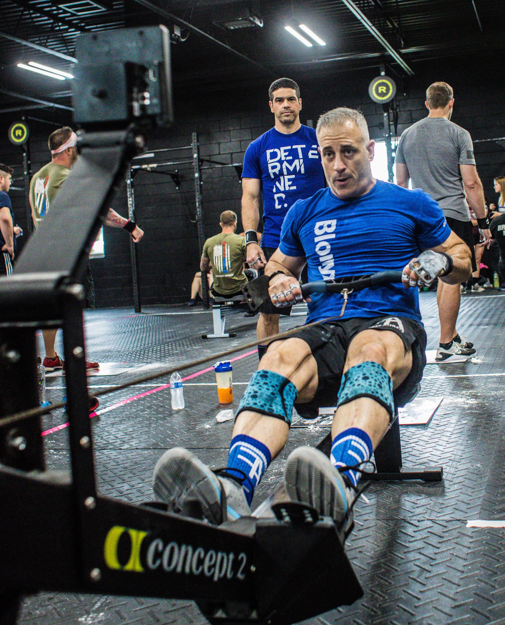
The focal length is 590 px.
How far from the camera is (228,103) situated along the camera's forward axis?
1117 cm

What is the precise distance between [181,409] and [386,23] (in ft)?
26.2

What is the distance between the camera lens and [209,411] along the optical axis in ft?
9.39

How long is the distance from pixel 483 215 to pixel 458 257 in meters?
2.37

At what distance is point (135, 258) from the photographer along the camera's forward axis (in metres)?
9.29

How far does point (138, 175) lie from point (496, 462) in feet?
35.1

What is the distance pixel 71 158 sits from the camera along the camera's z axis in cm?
359

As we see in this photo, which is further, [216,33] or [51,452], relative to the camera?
[216,33]

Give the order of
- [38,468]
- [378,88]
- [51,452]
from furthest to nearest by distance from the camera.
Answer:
[378,88]
[51,452]
[38,468]

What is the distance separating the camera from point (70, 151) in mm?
3551

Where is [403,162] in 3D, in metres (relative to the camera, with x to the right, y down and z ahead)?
(0.97, -0.97, 3.84)

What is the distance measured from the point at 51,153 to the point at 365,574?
10.1ft

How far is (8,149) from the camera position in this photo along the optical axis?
41.4ft

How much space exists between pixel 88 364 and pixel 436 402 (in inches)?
93.7

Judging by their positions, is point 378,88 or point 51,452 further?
point 378,88

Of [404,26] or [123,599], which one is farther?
[404,26]

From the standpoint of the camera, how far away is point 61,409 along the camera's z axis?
3.18 metres

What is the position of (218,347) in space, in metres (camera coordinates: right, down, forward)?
(-0.28, 0.29, 4.91)

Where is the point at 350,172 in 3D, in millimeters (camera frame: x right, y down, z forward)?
(285, -405, 1726)

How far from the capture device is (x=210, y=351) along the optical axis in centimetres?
467

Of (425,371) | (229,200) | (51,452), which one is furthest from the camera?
(229,200)

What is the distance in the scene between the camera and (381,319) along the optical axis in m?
1.59

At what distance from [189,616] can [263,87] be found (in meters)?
10.8
